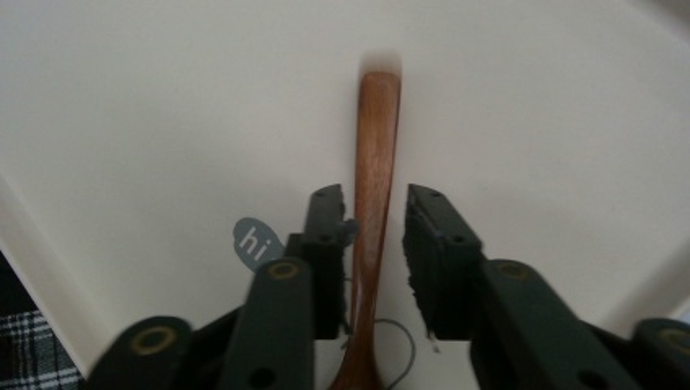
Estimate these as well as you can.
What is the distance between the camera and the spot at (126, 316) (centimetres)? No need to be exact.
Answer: around 16 cm
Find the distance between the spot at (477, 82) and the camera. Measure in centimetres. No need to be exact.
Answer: around 14 cm
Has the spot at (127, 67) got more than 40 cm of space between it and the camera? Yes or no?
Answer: no
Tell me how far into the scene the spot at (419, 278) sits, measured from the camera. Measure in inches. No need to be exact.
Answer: around 3 in
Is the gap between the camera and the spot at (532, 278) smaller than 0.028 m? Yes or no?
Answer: no
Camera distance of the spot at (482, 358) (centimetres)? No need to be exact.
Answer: around 7 cm
